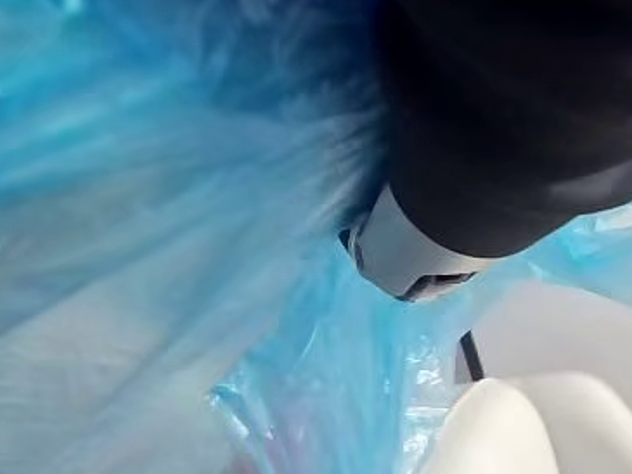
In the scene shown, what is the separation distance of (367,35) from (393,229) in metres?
0.036

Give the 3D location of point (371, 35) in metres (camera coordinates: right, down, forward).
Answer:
(0.009, -0.035, 0.088)

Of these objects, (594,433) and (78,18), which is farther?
(594,433)

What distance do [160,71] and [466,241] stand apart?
0.068 m

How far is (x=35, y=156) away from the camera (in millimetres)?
130

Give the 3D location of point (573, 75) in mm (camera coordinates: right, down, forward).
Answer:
(27, -17, 51)

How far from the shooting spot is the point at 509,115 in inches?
2.45

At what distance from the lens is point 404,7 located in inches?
2.33

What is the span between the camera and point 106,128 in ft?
0.402

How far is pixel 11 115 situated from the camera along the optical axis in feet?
0.398

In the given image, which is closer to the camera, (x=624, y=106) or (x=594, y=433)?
(x=624, y=106)

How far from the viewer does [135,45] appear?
10.4cm

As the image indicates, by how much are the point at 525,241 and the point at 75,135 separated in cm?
9.9

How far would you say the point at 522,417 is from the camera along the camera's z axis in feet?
2.962

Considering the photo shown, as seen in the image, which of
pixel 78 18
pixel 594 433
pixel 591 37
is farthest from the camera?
pixel 594 433

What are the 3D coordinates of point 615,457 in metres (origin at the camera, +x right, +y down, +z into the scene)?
(0.537, 0.398, 0.908)

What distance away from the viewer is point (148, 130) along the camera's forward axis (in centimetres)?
12.1

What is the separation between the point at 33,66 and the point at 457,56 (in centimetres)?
8.8

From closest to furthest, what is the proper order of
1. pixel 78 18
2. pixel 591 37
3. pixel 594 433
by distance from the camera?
pixel 591 37 < pixel 78 18 < pixel 594 433

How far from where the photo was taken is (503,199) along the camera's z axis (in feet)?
0.255

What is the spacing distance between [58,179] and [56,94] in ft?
0.083

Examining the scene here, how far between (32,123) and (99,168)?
0.016m
